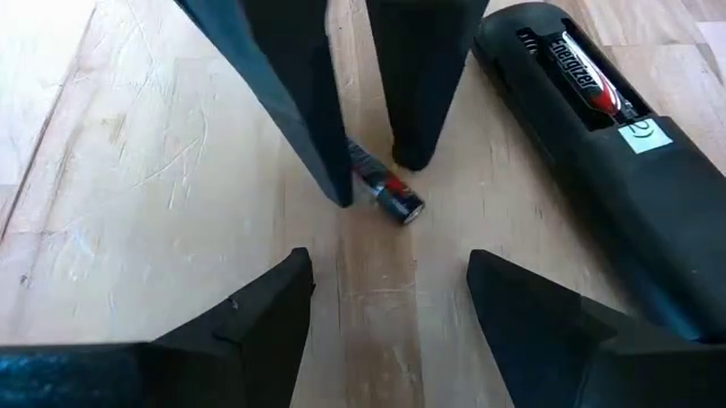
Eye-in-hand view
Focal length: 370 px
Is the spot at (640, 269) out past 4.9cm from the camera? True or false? True
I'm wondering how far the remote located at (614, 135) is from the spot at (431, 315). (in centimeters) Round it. 8cm
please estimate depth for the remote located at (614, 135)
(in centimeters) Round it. 11cm
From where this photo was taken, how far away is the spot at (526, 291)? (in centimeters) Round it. 8cm
